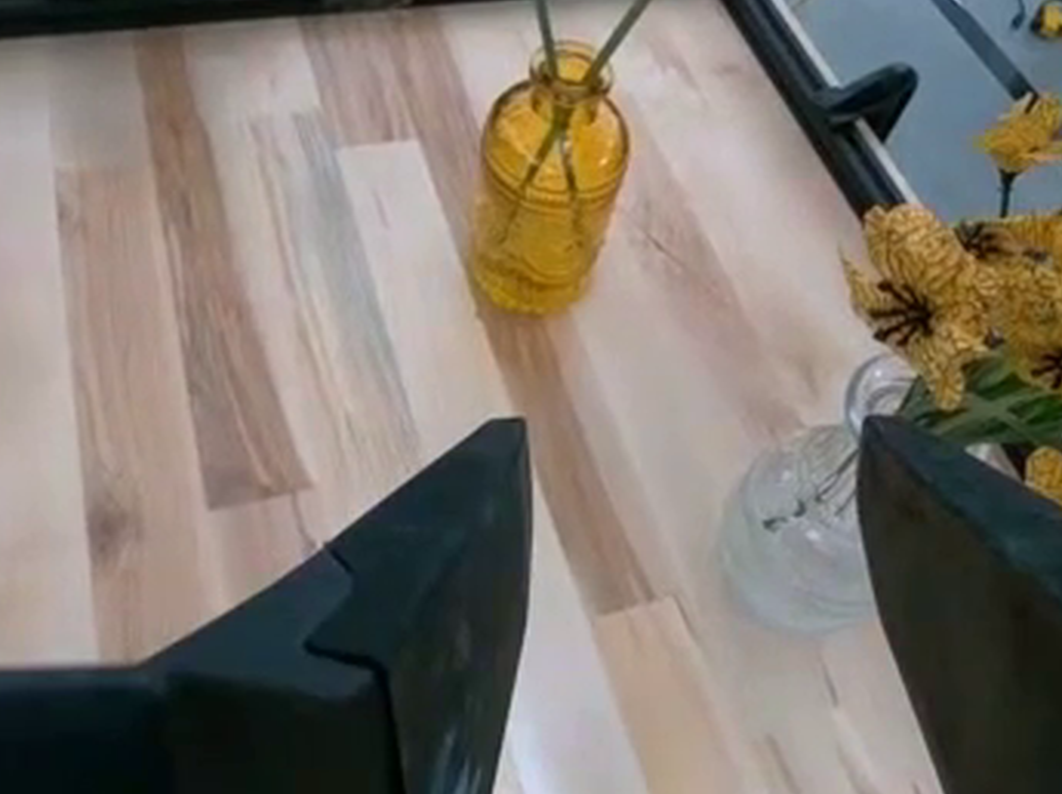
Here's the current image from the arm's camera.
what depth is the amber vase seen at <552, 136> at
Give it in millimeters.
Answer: 423 millimeters
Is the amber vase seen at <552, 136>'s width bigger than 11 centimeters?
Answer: no
